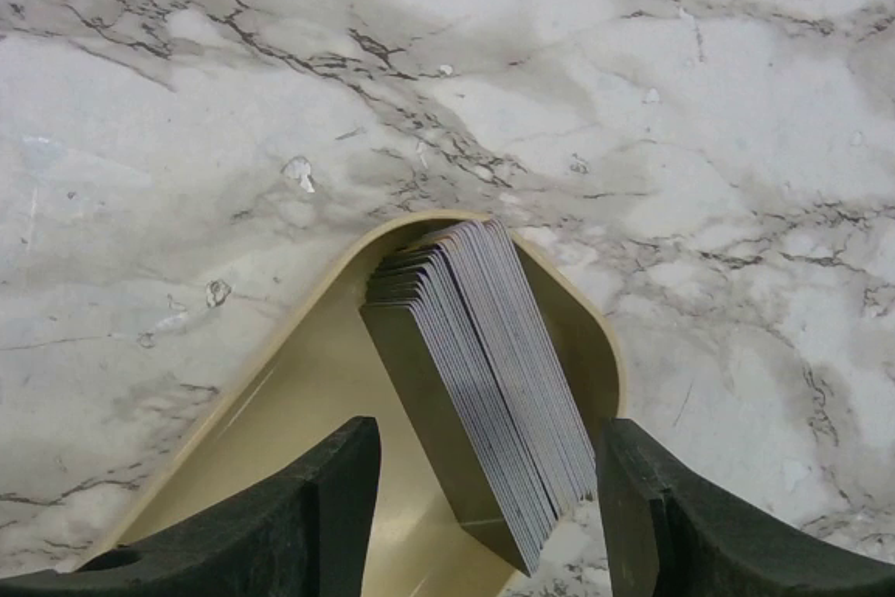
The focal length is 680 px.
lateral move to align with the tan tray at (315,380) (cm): 6 left
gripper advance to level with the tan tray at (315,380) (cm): 5
